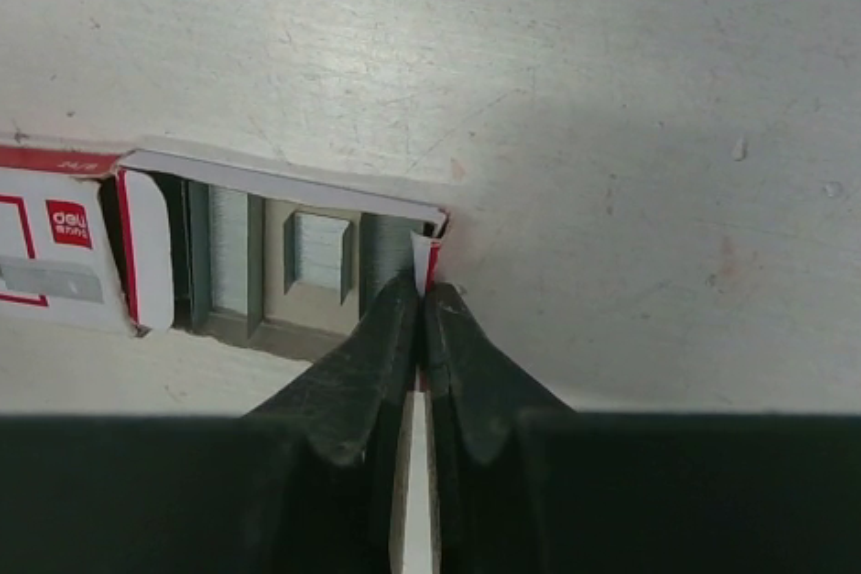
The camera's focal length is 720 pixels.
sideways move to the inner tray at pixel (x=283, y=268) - 0.03 meters left
